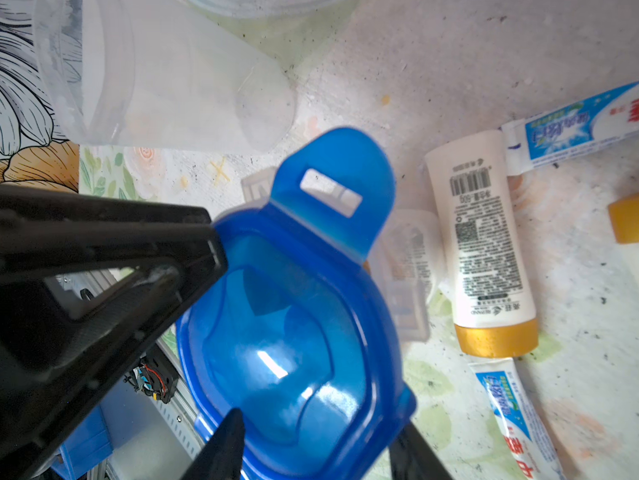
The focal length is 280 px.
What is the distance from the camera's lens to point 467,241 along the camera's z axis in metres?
0.163

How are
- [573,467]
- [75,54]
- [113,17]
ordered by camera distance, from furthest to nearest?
[573,467] → [75,54] → [113,17]

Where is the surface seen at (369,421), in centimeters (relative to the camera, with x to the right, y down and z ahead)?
(1.4, 4.8, 7.8)

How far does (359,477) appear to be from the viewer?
81mm

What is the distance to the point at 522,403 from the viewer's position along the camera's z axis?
0.171m

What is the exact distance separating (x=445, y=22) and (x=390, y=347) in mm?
186

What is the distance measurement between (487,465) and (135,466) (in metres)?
0.680

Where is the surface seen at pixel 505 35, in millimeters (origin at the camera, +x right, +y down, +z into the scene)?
(101, -104, 163)

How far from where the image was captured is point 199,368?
0.117m

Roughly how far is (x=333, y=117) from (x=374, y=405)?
0.195m

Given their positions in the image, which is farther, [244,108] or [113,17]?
[244,108]

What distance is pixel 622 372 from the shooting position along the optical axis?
0.512ft

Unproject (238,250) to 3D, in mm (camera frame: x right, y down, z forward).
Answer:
(-29, 4, 100)

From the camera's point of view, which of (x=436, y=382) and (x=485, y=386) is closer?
(x=485, y=386)

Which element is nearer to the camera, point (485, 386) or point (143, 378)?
point (485, 386)

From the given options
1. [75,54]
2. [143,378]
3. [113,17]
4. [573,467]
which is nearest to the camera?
[113,17]

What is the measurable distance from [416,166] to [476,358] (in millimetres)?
128

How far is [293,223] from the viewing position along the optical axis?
90 millimetres

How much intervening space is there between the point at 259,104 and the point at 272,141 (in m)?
0.036

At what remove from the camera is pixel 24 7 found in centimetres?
38.9

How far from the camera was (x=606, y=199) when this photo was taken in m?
0.150

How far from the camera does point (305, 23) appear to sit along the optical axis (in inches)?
8.77

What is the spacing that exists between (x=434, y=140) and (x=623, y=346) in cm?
14.9
